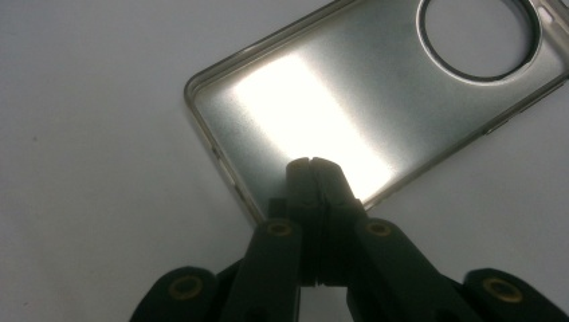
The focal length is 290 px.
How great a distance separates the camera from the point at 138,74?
123 mm

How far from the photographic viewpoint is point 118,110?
120 mm

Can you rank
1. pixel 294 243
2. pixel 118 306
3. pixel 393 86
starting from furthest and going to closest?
pixel 393 86, pixel 118 306, pixel 294 243

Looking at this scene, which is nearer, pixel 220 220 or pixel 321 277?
pixel 321 277

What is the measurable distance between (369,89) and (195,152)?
0.08m

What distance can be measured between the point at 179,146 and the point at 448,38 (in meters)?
0.13

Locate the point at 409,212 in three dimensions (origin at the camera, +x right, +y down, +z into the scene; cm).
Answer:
(5.2, 2.1, 11.9)

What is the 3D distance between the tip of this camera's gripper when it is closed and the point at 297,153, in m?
0.01

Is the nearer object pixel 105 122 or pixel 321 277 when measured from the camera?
pixel 321 277

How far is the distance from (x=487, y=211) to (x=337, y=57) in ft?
0.30

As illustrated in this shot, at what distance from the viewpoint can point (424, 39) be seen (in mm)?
132

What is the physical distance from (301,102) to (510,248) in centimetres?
10.5

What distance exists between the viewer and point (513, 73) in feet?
0.43

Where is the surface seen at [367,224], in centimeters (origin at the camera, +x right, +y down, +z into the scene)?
(2.1, 1.6, 7.4)

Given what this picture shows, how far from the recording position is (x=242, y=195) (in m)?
0.12

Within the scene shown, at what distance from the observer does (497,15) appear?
137 mm

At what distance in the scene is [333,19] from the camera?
132 mm

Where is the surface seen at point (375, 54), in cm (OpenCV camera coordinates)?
(4.1, -4.8, 13.0)

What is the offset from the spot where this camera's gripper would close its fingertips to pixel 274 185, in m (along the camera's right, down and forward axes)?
(-0.013, 0.002, 0.006)

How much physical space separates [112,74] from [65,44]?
25 millimetres

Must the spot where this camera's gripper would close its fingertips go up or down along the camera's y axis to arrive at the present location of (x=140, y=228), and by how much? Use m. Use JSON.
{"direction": "down", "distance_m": 0.018}

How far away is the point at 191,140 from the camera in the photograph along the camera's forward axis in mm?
120

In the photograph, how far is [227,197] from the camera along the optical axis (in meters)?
0.12

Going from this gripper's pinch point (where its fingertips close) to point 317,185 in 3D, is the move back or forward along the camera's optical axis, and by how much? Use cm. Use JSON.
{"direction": "back", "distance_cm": 2.6}

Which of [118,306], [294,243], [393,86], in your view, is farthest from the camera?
[393,86]

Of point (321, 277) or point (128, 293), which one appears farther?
point (128, 293)

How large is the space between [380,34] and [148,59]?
104mm
